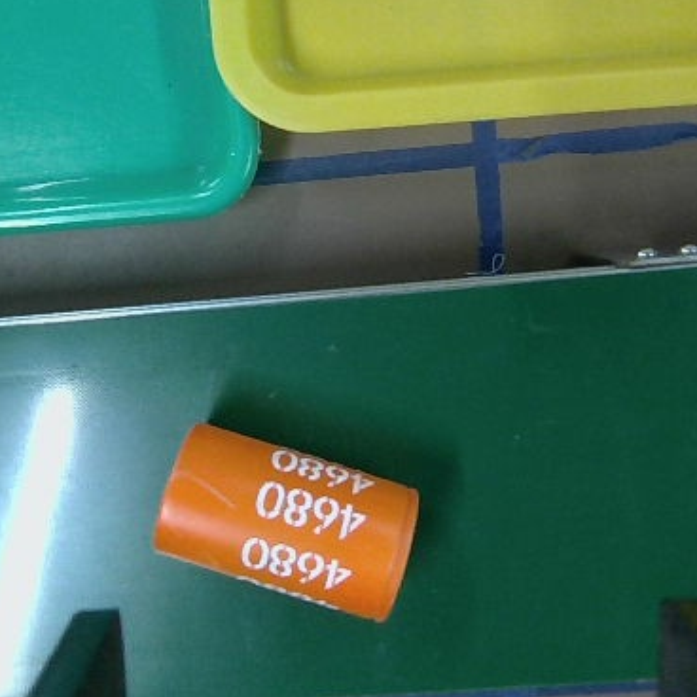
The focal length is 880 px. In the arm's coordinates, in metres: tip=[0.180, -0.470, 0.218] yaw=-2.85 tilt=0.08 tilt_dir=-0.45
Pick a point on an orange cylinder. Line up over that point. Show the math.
Orange cylinder: at (292, 523)
Where the gripper would land: (379, 443)
Error right in the picture ≈ -0.029 m
Error up in the picture ≈ -0.020 m
Picture right, in the arm's axes = (cos(yaw), sin(yaw)) = (cos(-2.85), sin(-2.85)) = (-0.958, -0.287)
Picture up, in the arm's axes = (-sin(yaw), cos(yaw)) = (0.287, -0.958)
Move = error right · picture right + error up · picture up = -0.029 · (-0.958, -0.287) + (-0.020) · (0.287, -0.958) = (0.022, 0.027) m
New position = tip + move = (0.180, -0.470) + (0.022, 0.027) = (0.202, -0.443) m
Distance to move = √(0.022² + 0.027²) = 0.035 m
Lined up already (within 0.02 m)? 0.035 ≥ 0.02, so no
